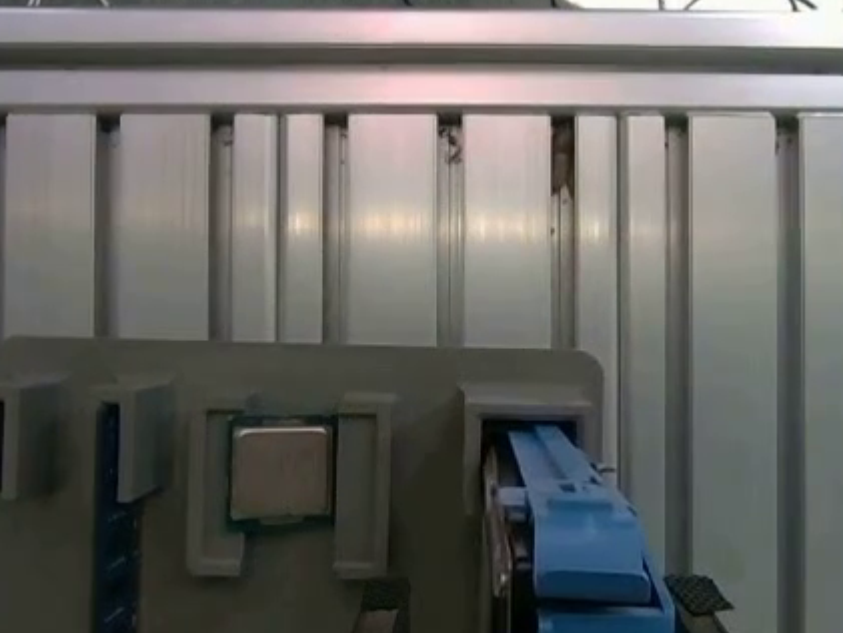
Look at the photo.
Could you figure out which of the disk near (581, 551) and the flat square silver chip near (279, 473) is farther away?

The flat square silver chip.

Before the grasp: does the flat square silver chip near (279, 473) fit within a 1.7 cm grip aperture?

No.

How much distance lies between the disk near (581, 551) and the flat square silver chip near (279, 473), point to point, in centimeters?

15.9 cm.

